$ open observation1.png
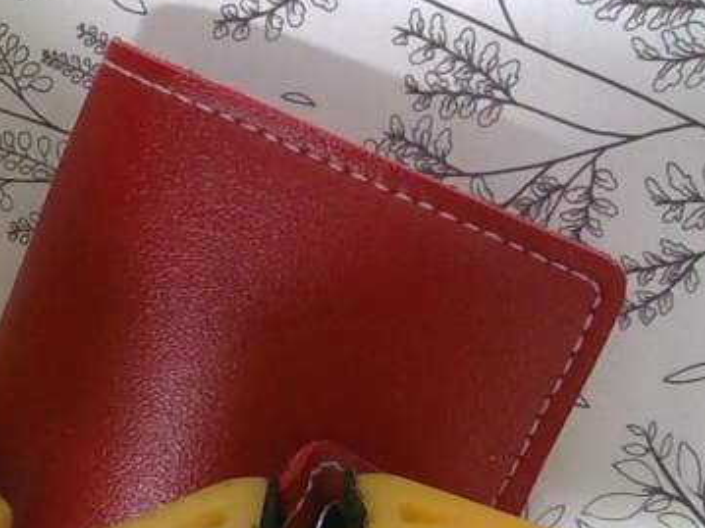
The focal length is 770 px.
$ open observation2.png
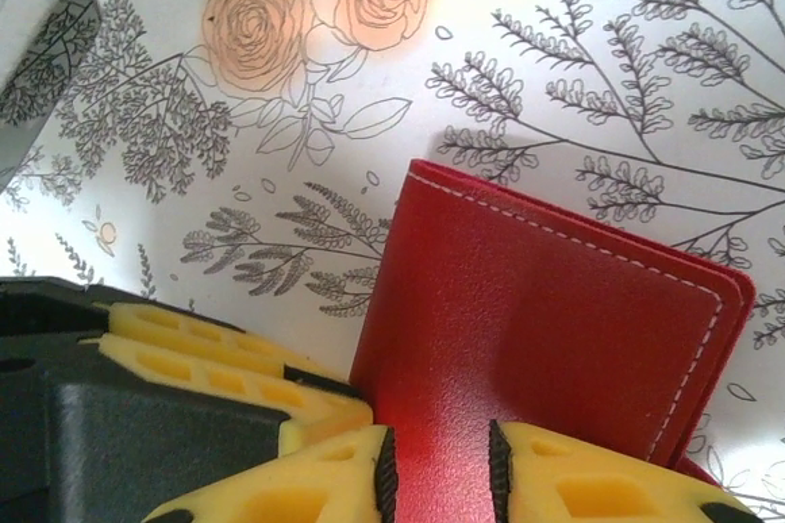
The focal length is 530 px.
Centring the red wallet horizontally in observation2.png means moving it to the left.
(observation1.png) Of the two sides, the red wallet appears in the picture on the left.
